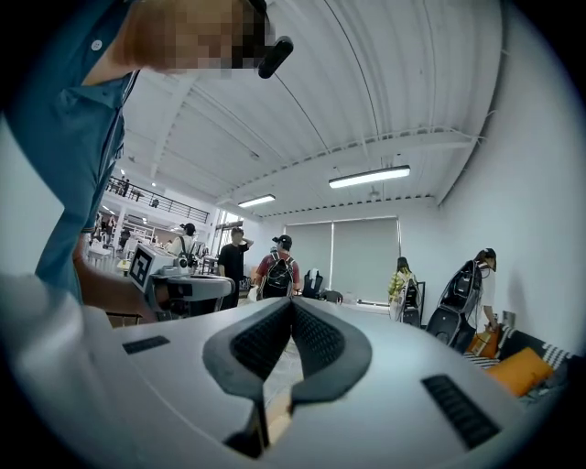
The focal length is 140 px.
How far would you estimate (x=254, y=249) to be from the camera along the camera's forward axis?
517.9 centimetres

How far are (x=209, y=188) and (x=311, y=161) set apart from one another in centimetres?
274.2

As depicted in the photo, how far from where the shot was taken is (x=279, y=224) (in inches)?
183.74

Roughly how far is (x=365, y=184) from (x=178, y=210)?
334.17 inches

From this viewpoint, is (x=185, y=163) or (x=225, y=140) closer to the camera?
(x=225, y=140)

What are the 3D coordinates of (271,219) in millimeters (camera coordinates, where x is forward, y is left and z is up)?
(4957, 835, 486)

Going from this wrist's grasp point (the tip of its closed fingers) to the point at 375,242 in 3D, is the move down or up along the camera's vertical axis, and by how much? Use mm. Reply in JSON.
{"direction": "down", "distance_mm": 180}

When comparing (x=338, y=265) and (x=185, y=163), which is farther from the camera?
(x=338, y=265)

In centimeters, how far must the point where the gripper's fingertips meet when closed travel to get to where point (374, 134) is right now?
206.8

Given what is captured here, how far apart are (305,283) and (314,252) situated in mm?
955

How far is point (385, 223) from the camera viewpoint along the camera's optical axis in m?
3.043

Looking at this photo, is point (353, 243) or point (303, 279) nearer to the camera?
point (353, 243)

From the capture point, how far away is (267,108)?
1226 millimetres

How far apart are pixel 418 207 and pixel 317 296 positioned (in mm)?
3236

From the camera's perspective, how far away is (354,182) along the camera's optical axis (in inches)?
73.36

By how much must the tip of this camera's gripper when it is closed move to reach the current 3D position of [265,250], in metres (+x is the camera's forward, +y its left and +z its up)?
(4.667, 0.995, -0.573)

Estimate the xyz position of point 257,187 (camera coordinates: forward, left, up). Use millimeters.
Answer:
(2768, 770, 954)

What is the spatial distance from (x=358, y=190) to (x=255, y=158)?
2127 millimetres

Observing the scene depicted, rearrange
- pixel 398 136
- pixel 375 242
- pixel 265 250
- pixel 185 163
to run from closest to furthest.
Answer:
pixel 398 136 < pixel 185 163 < pixel 375 242 < pixel 265 250

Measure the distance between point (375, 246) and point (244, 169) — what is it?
3.366m

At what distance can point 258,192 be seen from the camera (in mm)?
3234

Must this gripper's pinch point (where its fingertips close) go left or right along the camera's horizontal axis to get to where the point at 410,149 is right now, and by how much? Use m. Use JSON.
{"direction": "right", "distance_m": 1.455}

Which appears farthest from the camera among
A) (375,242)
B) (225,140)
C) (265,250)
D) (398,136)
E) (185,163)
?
(265,250)

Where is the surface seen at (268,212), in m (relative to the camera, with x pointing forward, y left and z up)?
(4.686, 0.888, 0.683)

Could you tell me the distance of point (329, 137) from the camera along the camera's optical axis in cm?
157.6

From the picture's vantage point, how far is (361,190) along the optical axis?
106.15 inches

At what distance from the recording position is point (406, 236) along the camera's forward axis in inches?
103.47
